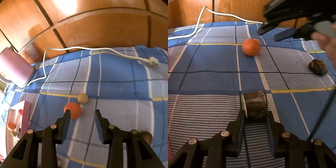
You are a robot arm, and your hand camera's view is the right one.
| the dark brown cylinder at [255, 104] depth value | 107 mm |
| the dark brown cylinder at [255, 104] to the orange at [251, 47] dist | 137 mm |
| the orange at [251, 47] depth | 207 mm |
| depth order point [233, 42] vs point [310, 64] - farther | Point [233, 42] |
| point [262, 130] camera range | 112 mm |
| sensor-to-point [224, 43] distance | 252 mm |
| camera depth of point [245, 99] | 110 mm |
| point [293, 40] depth from viewpoint | 312 mm |
